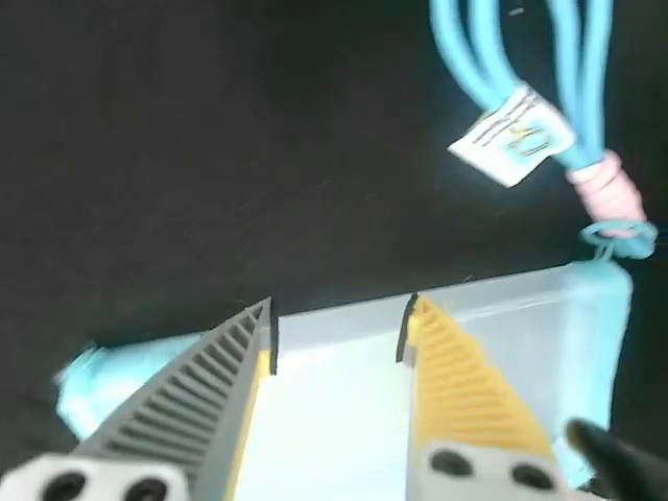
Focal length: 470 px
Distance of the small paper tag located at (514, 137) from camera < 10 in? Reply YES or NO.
YES

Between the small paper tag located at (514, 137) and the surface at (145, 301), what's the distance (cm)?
Just about 15.6 cm.

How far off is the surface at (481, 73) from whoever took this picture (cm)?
15.9 cm from the camera.

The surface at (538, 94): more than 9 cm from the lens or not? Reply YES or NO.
YES

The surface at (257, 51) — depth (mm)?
It's 157 mm away.

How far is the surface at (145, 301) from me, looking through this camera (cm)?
The surface at (145, 301) sits about 19.7 cm away.

